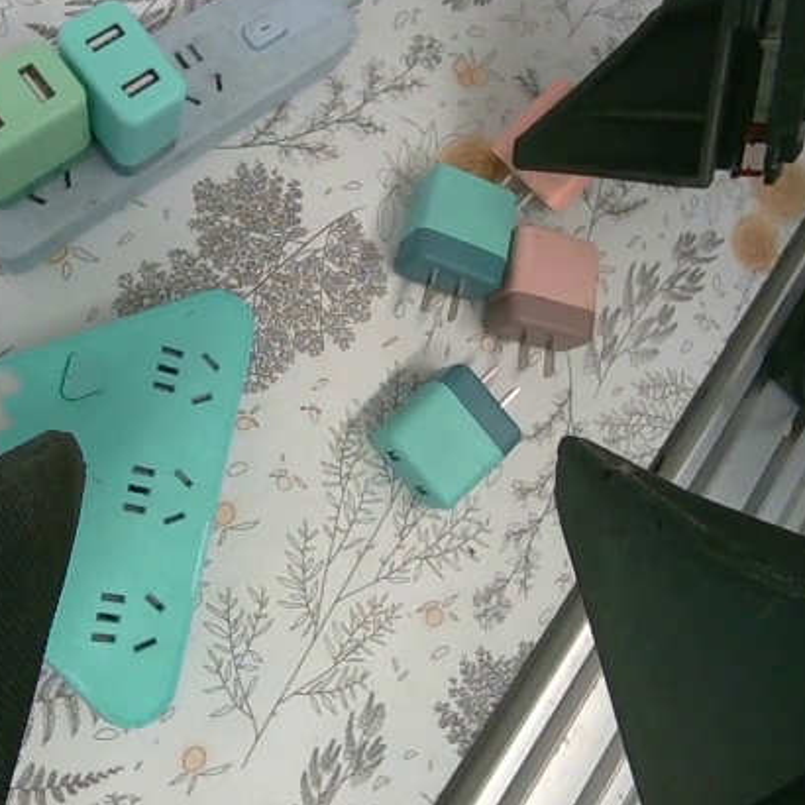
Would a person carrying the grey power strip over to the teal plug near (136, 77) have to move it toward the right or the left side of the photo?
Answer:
Left.
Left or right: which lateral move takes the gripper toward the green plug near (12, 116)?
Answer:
Left.
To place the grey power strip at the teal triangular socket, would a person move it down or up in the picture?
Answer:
Down.
